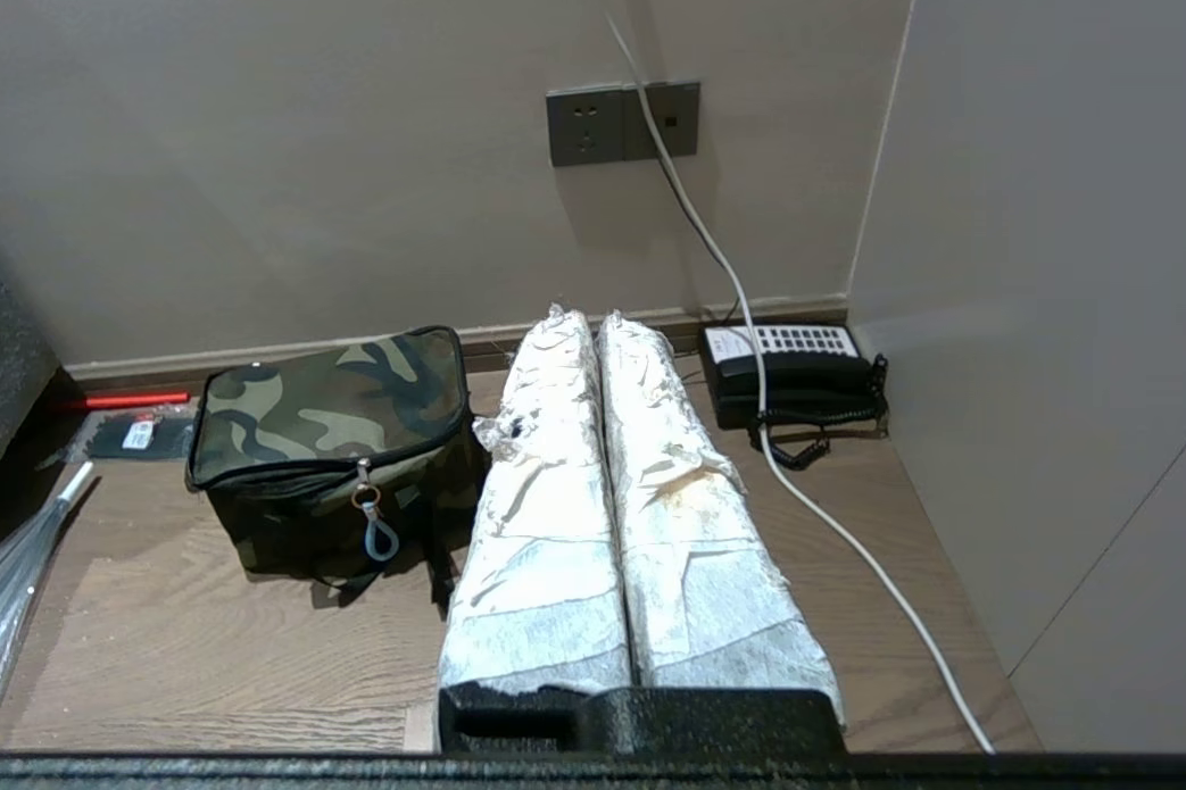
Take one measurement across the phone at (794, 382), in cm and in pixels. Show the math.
Physical size ≈ 22.0 cm
Edge pixels: (708, 387), (884, 378)
Size in the image = √((884 - 708)² + (387 - 378)²) = 176 px
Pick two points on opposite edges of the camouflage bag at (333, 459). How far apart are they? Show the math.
Physical size ≈ 28.3 cm
Edge pixels: (312, 355), (361, 589)
Size in the image = √((361 - 312)² + (589 - 355)²) = 239 px
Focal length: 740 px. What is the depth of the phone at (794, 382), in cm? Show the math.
Depth = focal length · physical size / size in the image = 740 · 22.0 / 176 = 92.5 cm
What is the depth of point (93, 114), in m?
0.83
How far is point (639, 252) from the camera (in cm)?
98.1
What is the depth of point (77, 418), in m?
1.11
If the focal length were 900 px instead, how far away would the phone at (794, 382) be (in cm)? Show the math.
Depth = focal length · physical size / size in the image = 900 · 22.0 / 176 = 112.5 cm
